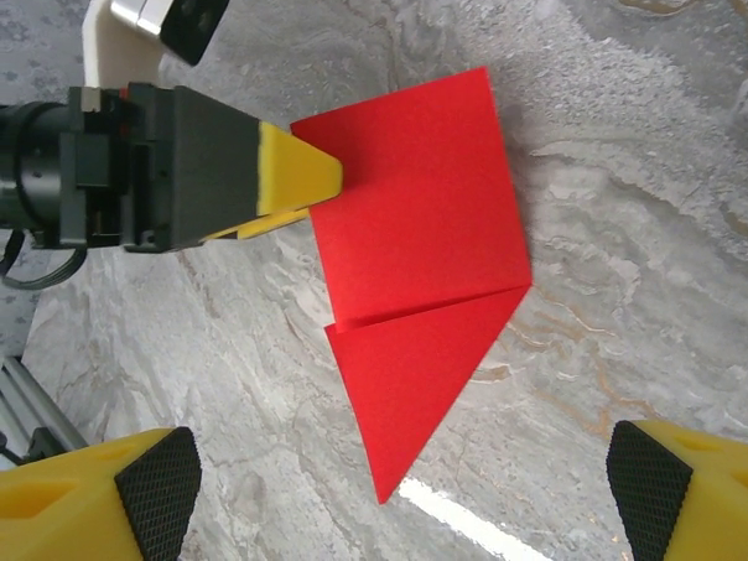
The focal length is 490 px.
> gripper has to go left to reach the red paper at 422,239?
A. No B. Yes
A
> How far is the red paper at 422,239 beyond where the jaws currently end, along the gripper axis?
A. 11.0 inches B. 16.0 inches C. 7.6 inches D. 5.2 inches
D
